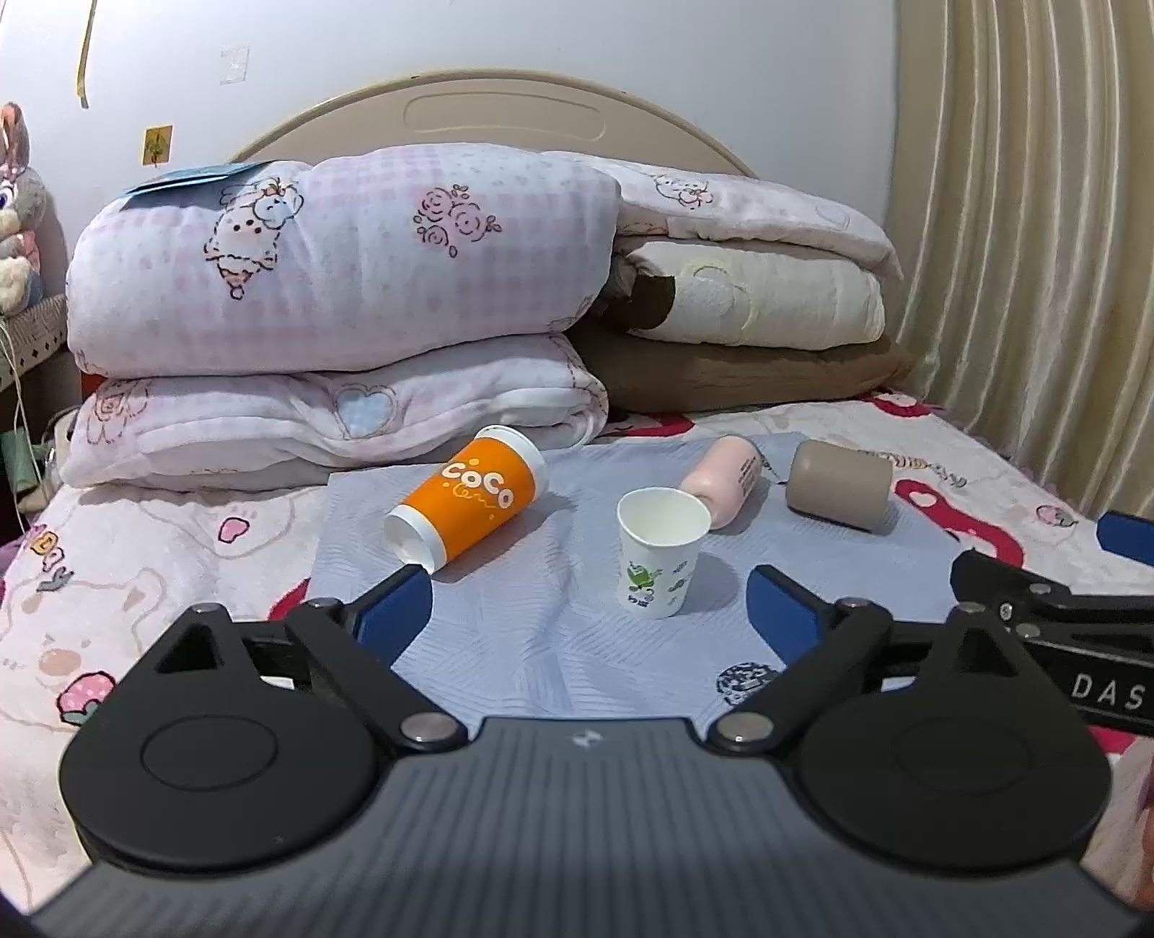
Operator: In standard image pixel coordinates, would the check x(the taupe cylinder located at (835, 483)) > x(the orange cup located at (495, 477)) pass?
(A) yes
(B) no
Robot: A
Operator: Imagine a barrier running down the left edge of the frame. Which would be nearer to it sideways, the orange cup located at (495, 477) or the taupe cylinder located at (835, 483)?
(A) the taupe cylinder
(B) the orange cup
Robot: B
